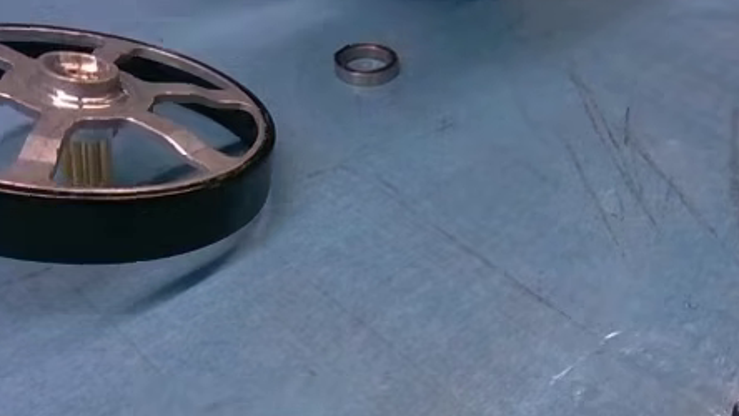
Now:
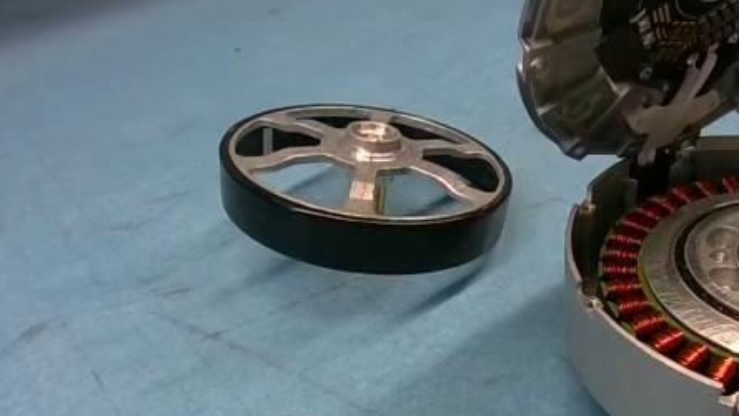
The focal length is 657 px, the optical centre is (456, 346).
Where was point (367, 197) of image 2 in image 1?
[46, 158]
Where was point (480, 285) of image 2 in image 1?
[227, 274]
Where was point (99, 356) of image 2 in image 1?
out of view
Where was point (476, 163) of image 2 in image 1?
[235, 116]
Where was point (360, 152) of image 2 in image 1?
[57, 94]
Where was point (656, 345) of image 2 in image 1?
moved
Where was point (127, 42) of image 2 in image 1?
out of view
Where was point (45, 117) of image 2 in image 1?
out of view
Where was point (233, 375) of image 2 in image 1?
out of view
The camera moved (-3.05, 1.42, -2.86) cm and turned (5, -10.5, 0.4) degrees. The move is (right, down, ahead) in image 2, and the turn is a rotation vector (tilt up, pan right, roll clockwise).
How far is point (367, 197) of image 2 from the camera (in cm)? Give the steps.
Same point in image 1: (46, 158)
Lens distortion: small
With the camera's turn undone = (46, 158) rotated by (-5, 10.5, -0.4) degrees = (203, 234)
Shift in x = 203 − 367 = -164 px
Pixels from centre = 203 − 456 = -253 px
Depth = (focal length × move right − pixels from centre × move ahead) ÷ shift = (657 × (-3.05) − (-253) × (-2.86)) ÷ (-164) = (-2003.85 − 723.58) ÷ (-164) = -2727.43 ÷ (-164) = 16.6 cm
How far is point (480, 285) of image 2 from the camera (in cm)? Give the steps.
Same point in image 1: (227, 274)
Lens distortion: small
With the camera's turn undone = (227, 274) rotated by (-5, 10.5, -0.4) degrees = (356, 335)
Shift in x = 356 − 480 = -124 px
Pixels from centre = 356 − 456 = -100 px
Depth = (focal length × move right − pixels from centre × move ahead) ÷ shift = (657 × (-3.05) − (-100) × (-2.86)) ÷ (-124) = (-2003.85 − 286) ÷ (-124) = -2289.85 ÷ (-124) = 18.5 cm
